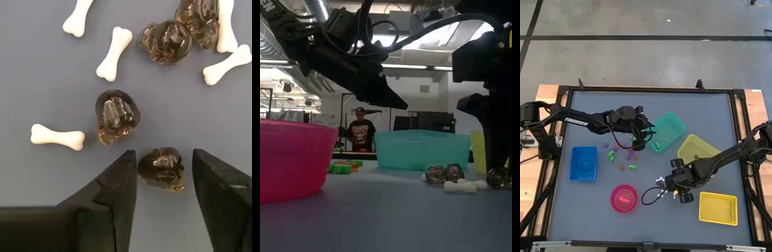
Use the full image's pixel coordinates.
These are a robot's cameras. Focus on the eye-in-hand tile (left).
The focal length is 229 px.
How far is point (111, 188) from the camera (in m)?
0.070
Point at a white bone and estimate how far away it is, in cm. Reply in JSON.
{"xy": [57, 137], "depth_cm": 10.7}
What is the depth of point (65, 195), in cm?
11.3
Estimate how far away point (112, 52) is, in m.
0.105
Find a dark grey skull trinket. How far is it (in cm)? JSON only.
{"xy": [161, 169], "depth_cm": 10.2}
